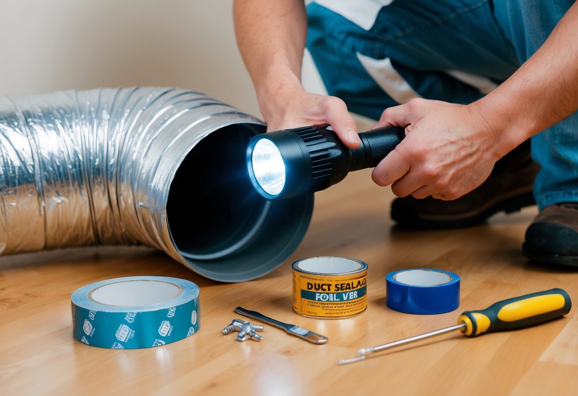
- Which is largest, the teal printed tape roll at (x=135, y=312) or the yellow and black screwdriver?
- The yellow and black screwdriver
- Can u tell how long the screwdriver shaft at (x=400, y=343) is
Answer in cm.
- 10.2 cm
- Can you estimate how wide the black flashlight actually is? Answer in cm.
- 5.6 cm
